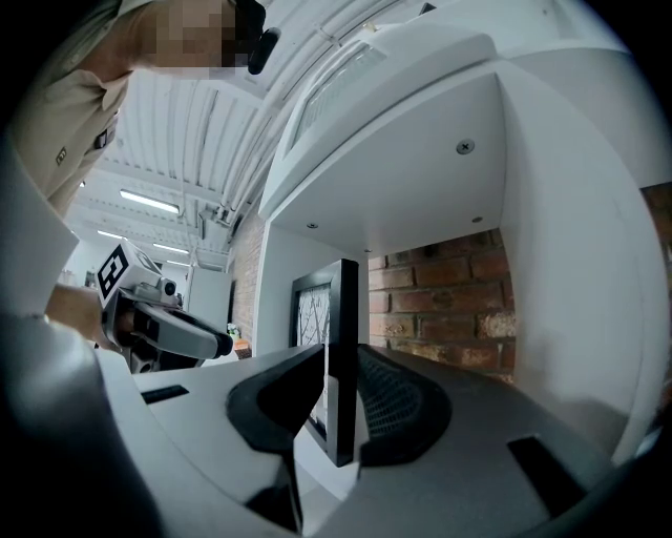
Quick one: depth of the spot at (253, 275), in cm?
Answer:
132.2 centimeters
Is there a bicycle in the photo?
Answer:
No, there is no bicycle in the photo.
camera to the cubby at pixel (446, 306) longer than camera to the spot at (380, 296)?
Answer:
no
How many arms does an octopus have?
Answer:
An octopus has eight arms.
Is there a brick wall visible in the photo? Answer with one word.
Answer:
Yes
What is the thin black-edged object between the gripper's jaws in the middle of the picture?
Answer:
It is a picture frame with a black border.
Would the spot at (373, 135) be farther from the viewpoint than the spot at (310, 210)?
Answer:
no
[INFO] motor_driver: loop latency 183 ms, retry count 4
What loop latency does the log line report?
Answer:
The log line reports a loop latency of 183 ms.
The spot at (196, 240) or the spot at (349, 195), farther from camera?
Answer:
the spot at (196, 240)
